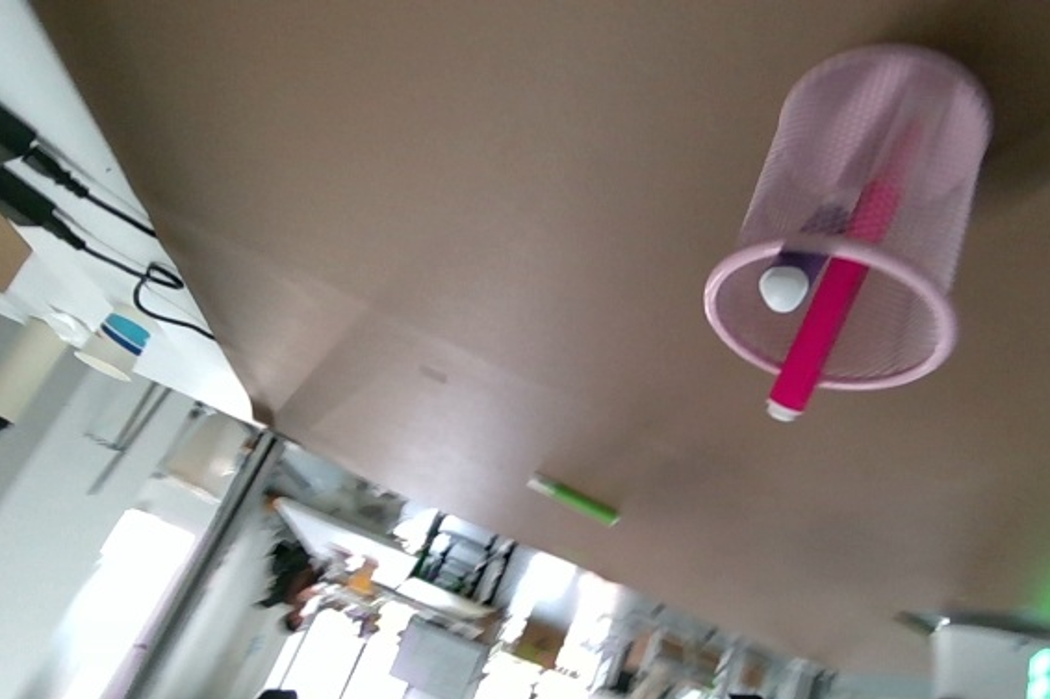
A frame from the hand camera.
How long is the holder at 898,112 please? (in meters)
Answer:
0.125 m
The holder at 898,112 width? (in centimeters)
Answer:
7.6 cm
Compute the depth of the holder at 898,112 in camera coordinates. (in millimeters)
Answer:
258 mm
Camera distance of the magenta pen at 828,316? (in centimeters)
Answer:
27.0 cm
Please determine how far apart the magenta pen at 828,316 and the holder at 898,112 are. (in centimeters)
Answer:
7.6 cm
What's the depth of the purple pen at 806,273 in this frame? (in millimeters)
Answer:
239 mm
